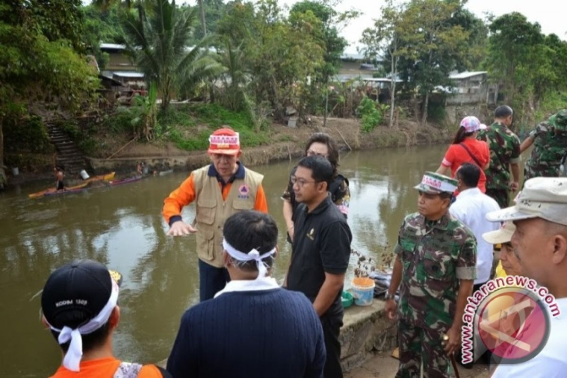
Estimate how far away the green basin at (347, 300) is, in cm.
359.1
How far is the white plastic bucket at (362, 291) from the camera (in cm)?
362.9
